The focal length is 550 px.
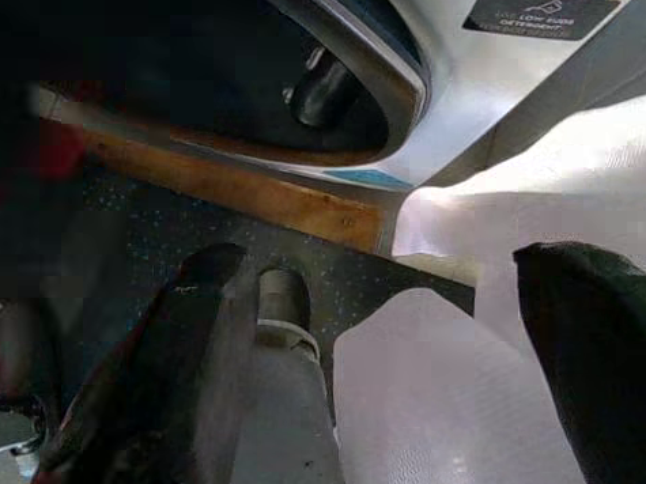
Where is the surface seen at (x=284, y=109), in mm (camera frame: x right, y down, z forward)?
(-37, -130, 536)

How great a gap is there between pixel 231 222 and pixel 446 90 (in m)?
0.40

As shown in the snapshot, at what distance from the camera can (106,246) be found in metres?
0.65

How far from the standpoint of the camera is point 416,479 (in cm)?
15.7

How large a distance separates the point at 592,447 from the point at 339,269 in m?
0.57

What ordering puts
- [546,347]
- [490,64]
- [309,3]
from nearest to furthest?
[546,347] < [309,3] < [490,64]

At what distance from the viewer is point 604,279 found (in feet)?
0.26

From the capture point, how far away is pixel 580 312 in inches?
3.32

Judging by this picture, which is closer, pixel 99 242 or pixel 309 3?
pixel 309 3

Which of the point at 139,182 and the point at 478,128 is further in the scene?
the point at 139,182

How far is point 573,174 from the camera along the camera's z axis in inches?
9.30

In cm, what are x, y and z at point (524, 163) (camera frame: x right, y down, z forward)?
(9.8, -3.8, 27.0)

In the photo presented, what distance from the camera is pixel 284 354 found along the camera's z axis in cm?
26.5

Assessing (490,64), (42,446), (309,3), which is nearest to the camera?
(309,3)

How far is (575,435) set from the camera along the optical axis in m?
0.09

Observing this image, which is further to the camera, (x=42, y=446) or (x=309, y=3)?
(x=42, y=446)

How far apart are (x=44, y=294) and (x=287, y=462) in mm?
573

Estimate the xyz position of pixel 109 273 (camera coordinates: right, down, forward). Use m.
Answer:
(-0.253, 0.038, 0.643)

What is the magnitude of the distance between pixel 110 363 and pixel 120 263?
2.022 ft

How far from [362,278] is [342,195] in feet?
0.38

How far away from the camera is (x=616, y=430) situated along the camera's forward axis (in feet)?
0.25

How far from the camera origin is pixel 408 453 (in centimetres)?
16.4

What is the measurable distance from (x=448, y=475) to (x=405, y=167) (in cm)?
37.5
